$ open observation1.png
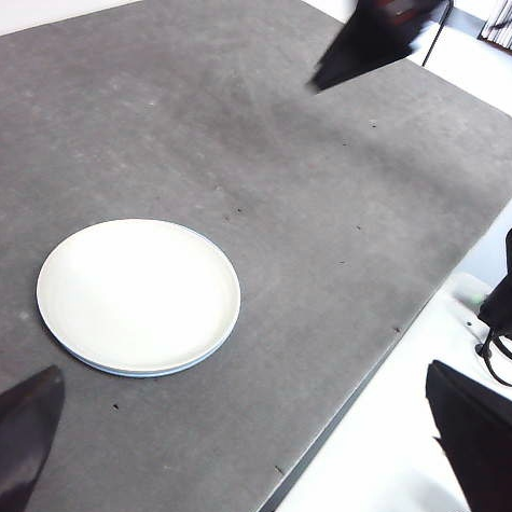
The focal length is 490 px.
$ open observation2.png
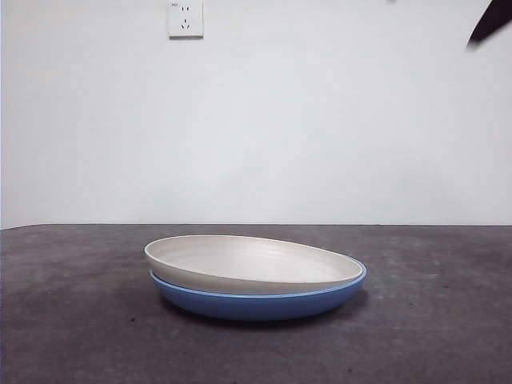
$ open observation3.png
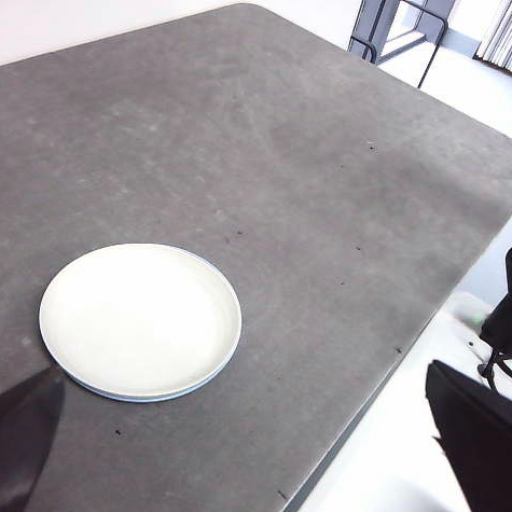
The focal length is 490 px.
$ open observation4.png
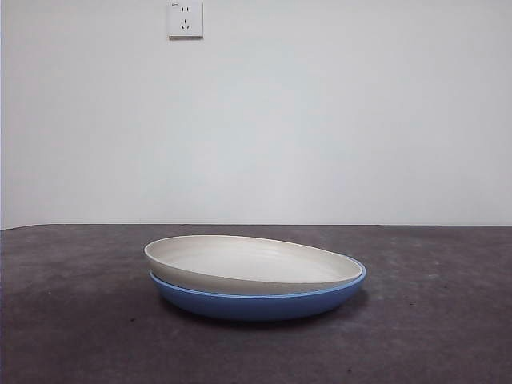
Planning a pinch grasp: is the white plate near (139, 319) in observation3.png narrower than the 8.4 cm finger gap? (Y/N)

N.

